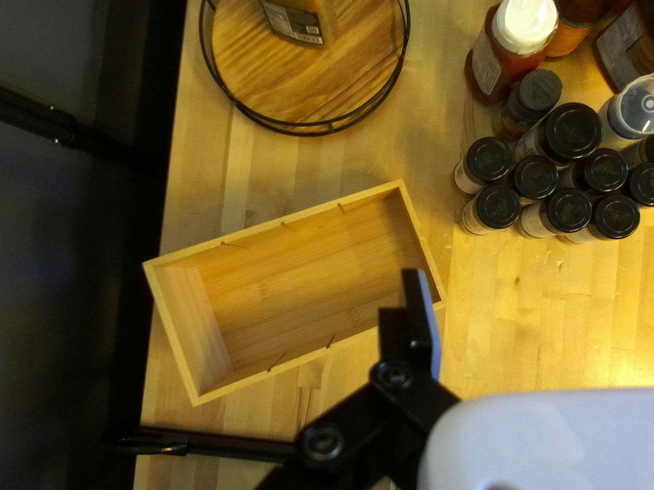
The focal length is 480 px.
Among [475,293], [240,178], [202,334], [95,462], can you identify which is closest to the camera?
[202,334]

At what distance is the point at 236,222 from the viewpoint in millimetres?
596

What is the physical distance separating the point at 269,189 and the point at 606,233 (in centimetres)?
37.7

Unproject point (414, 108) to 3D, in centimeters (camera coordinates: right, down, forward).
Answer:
(10.8, -16.7, 58.0)

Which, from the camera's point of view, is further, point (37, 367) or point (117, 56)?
point (117, 56)

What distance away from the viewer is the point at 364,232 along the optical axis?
0.57 meters

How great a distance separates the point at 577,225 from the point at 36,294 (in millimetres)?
629

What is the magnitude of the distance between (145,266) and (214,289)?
0.12m

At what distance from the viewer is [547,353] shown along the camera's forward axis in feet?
1.80

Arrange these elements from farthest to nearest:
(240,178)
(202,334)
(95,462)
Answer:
(95,462) → (240,178) → (202,334)

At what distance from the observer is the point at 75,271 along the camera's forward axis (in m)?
0.68

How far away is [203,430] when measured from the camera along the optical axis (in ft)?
1.92

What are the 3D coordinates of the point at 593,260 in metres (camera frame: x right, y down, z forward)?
(0.318, 0.018, 0.549)

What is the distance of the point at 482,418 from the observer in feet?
0.24

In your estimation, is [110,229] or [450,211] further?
[110,229]

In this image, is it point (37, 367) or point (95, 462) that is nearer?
point (37, 367)

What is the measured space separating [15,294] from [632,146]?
2.306 feet

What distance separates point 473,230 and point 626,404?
1.536 ft

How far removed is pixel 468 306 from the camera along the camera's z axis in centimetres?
56.1

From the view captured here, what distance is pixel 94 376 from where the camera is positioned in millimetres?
732

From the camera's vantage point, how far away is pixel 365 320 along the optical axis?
56.3 centimetres

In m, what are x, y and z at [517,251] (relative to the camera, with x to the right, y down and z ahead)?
(0.230, 0.007, 0.558)

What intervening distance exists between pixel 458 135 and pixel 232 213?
0.956 ft
